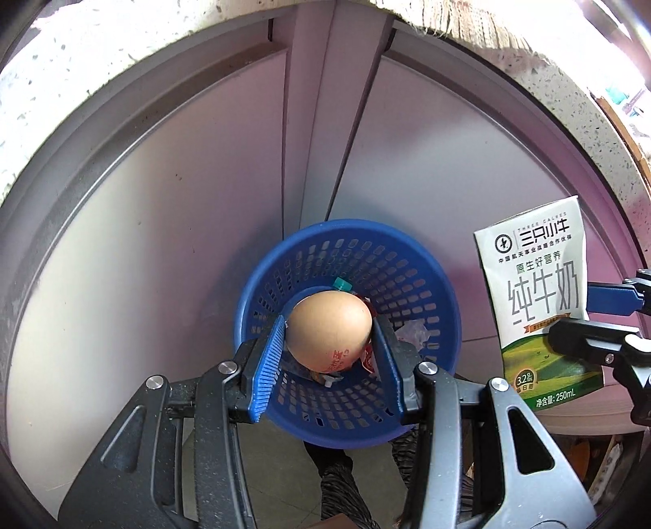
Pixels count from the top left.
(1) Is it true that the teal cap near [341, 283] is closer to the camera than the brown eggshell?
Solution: No.
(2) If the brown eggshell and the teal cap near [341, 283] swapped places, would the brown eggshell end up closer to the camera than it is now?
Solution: No.
